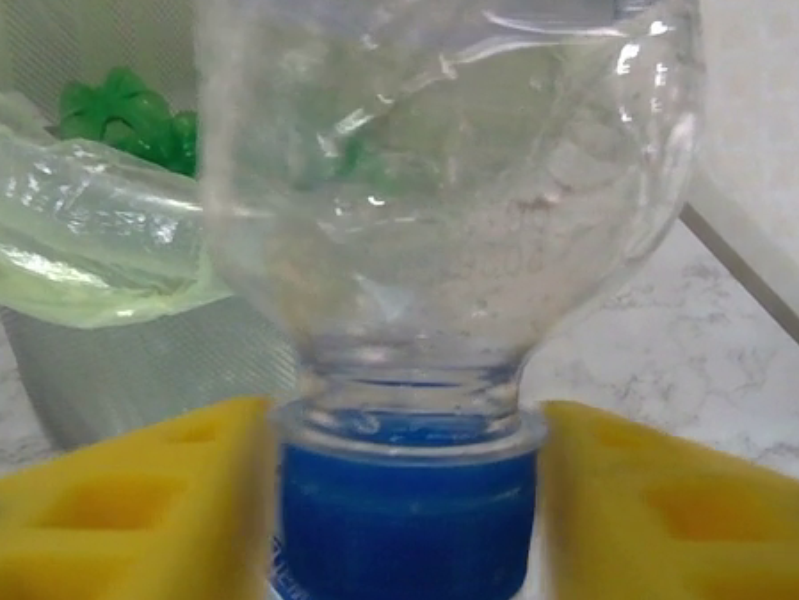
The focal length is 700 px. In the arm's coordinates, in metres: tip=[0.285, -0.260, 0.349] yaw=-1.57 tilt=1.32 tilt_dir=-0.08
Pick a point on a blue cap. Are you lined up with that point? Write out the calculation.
Blue cap: pixel (403, 526)
Going straight down, the gripper lands at: (407, 436)
Gap right in the image ~ -0.005 m
Gap up in the image ~ -0.019 m
Image right, in the arm's axes = (cos(yaw), sin(yaw)) = (cos(-1.57), sin(-1.57)) = (0.001, -1.000)
Image up, in the arm's axes = (-sin(yaw), cos(yaw)) = (1.000, 0.001)
Move = gap right * image right + gap up * image up = -0.005 * (0.001, -1.000) + (-0.019) * (1.000, 0.001) = (-0.019, 0.005) m
Goal = tip + move = (0.285, -0.260) + (-0.019, 0.005) = (0.266, -0.255) m
Distance to move = sqrt((-0.019)**2 + 0.005**2) = 0.01965 m
Lined up (within 0.02 m)? 0.01965 < 0.02, so yes
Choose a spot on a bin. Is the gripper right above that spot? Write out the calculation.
Bin: pixel (64, 214)
Going straight down, the gripper lands at: (407, 436)
Gap right in the image ~ -0.076 m
Gap up in the image ~ 0.087 m
Image right, in the arm's axes = (cos(yaw), sin(yaw)) = (cos(-1.57), sin(-1.57)) = (0.001, -1.000)
Image up, in the arm's axes = (-sin(yaw), cos(yaw)) = (1.000, 0.001)
Move = gap right * image right + gap up * image up = -0.076 * (0.001, -1.000) + 0.087 * (1.000, 0.001) = (0.087, 0.076) m
Goal = tip + move = (0.285, -0.260) + (0.087, 0.076) = (0.372, -0.184) m
Distance to move = sqrt(0.087**2 + 0.076**2) = 0.116 m
Lined up (within 0.02 m)? 0.116 >= 0.02, so no
